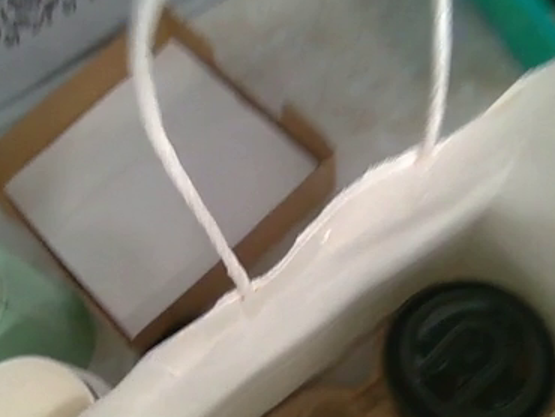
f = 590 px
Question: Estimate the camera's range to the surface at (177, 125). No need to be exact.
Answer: 0.51 m

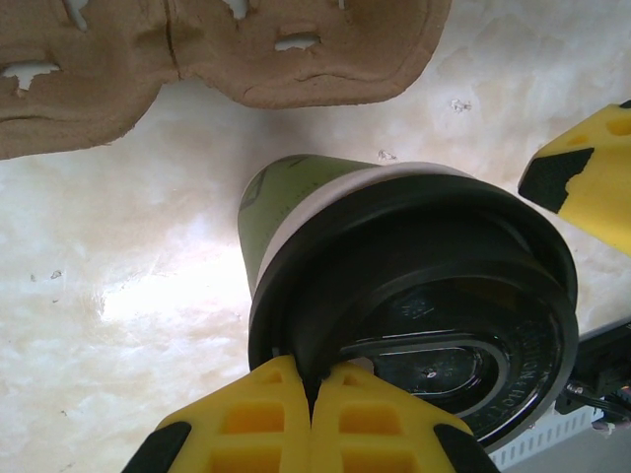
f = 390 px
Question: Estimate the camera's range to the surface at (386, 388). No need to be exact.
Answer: 0.08 m

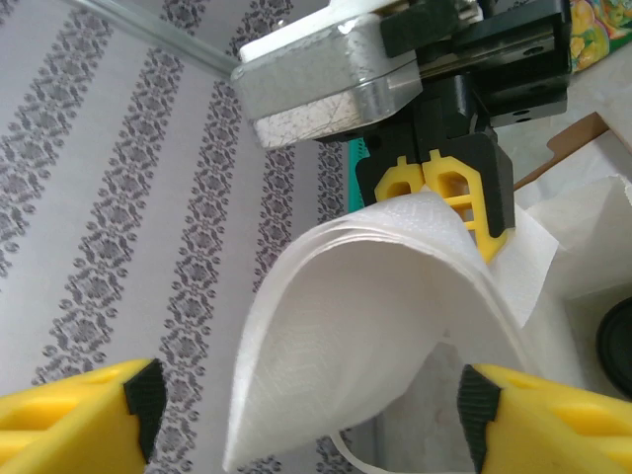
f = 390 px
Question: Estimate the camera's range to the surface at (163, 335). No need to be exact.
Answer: 0.55 m

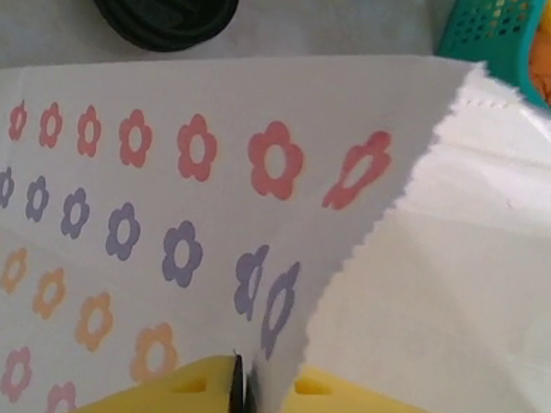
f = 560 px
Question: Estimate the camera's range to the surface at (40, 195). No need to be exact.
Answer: 0.17 m

